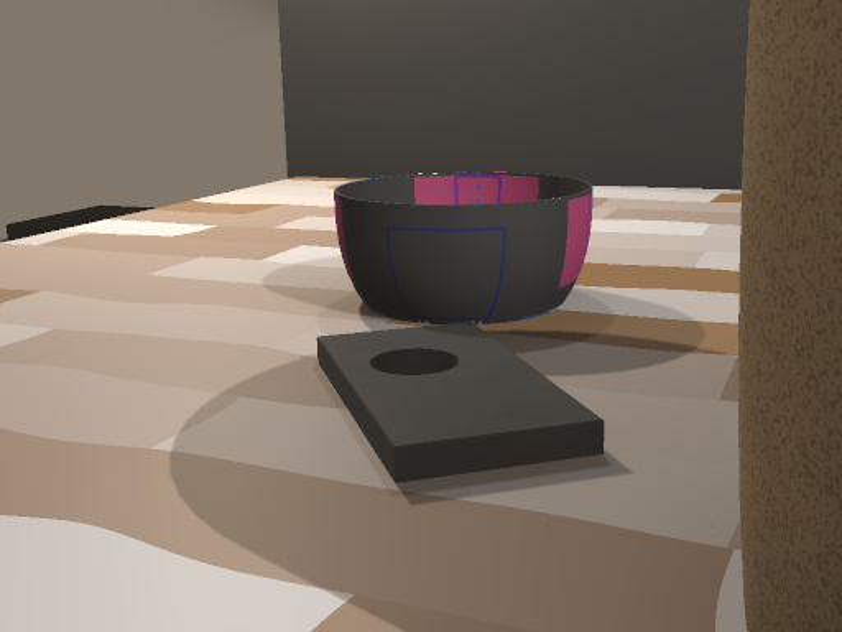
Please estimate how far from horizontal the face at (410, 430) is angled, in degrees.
About 0 degrees
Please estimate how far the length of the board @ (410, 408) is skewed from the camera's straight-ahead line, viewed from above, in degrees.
About 16 degrees
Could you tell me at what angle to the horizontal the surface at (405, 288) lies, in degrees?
About 72 degrees
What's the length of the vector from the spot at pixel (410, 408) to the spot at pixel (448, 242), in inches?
About 5.2 inches
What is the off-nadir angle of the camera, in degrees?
About 75 degrees
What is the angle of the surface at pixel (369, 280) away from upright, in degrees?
About 18 degrees
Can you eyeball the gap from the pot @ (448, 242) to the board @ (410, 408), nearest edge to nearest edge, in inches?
About 1.1 inches
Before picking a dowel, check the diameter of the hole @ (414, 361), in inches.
About 1.3 inches
